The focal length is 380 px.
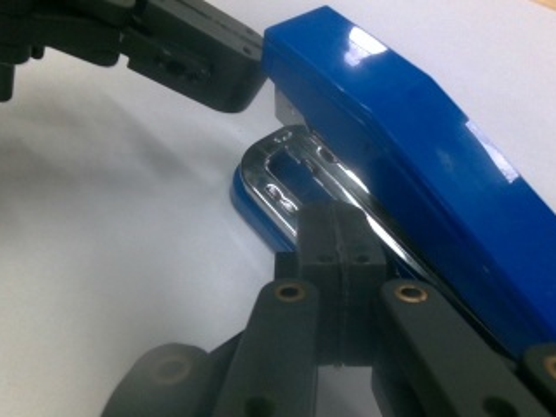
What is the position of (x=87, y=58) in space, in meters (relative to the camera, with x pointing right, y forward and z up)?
(-0.050, 0.101, 0.040)

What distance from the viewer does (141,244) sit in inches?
5.13

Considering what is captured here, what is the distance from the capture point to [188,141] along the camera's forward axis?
15.8 cm

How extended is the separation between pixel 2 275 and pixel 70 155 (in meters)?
0.053

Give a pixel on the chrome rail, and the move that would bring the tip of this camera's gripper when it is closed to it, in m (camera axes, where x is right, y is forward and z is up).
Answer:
(292, 178), offset (-0.009, 0.009, 0.016)

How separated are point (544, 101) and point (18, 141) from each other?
0.232 m

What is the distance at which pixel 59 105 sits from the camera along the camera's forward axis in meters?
0.175

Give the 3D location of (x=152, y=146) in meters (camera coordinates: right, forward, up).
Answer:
(-0.051, 0.157, 0.025)

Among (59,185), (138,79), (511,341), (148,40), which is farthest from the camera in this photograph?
(138,79)

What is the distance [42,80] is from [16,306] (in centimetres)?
11.8

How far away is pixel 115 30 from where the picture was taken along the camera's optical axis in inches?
3.85

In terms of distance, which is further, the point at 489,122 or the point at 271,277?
the point at 489,122

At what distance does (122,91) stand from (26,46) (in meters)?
0.093

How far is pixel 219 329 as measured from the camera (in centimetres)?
11.2

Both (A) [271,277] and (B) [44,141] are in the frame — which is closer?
(A) [271,277]

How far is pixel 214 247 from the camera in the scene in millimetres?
128

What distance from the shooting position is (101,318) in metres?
0.116

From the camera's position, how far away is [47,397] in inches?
4.08
